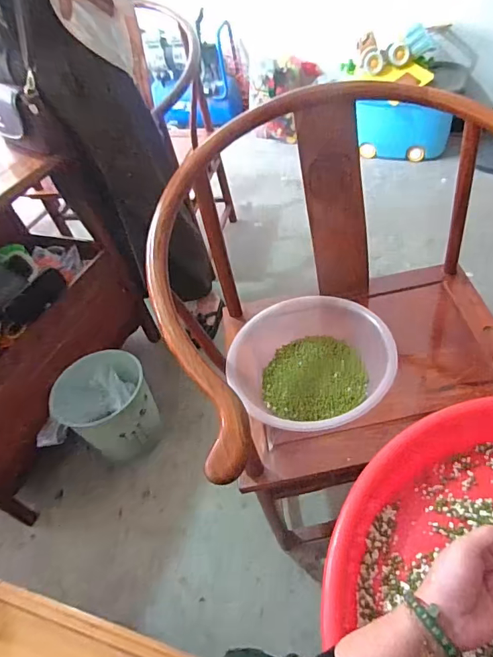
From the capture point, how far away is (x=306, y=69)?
2.32m

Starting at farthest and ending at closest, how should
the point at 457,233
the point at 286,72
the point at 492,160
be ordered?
the point at 286,72
the point at 492,160
the point at 457,233

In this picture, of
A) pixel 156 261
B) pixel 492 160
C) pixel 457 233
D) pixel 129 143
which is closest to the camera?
pixel 156 261

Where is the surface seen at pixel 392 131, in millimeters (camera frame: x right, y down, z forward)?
(716, -930, 2057)

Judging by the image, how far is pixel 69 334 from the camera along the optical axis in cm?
125.4

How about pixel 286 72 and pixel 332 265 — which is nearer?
pixel 332 265

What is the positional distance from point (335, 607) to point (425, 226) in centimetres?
152.8

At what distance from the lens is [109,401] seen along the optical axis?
1.21 metres

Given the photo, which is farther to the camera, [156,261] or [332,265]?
[332,265]

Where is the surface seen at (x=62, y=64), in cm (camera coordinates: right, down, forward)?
(-35.4, -52.8, 97.8)

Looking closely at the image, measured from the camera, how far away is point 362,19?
2.12 metres

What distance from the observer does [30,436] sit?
1.20 m

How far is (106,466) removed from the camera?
1.25 metres

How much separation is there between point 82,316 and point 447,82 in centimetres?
191.5

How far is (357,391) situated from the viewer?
806 mm

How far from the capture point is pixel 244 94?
7.986 ft

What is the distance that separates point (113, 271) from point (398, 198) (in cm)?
124.7

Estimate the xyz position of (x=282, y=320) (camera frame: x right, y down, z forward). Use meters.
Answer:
(0.099, -0.017, 1.044)

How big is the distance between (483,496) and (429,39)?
2081 millimetres

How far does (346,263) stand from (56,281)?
0.76 m

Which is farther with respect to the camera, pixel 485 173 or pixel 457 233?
pixel 485 173

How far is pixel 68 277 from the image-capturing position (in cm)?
124.8

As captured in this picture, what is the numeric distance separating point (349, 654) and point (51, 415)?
0.93 m
